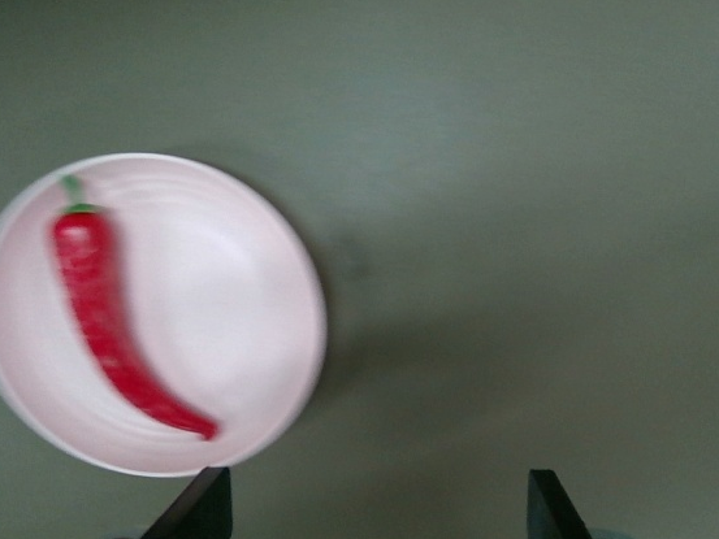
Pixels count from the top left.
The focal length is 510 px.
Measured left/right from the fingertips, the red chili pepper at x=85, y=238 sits 18.0 cm left.
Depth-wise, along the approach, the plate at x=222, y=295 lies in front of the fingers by 15.5 cm.
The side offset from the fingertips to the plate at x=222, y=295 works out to 10.9 cm left.
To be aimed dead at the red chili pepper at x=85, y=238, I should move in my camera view up.
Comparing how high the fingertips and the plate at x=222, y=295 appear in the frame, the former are lower.
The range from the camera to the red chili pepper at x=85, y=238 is 28.9 cm.
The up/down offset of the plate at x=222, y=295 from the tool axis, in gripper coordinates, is 4.5 cm up.
